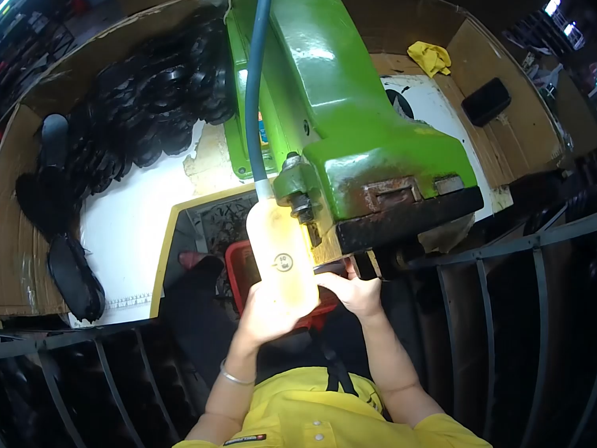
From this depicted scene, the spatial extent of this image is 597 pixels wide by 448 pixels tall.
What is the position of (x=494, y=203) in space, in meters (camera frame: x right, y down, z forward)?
(0.528, -0.058, 0.494)

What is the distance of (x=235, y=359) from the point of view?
30.4 cm

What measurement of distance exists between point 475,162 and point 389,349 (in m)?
0.53

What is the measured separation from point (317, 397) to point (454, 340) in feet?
2.62

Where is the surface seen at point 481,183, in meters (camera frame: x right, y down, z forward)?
(0.485, -0.108, 0.502)

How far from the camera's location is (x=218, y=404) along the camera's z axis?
310 millimetres

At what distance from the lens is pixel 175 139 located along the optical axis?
0.44 meters

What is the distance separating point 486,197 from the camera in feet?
1.62

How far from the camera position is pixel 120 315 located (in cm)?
37.3

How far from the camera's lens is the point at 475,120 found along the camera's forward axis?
21.67 inches

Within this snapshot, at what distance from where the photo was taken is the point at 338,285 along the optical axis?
290 mm

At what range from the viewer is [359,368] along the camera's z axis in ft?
1.45

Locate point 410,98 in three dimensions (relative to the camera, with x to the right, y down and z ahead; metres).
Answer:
(0.311, -0.340, 0.548)

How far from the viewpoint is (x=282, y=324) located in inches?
11.26
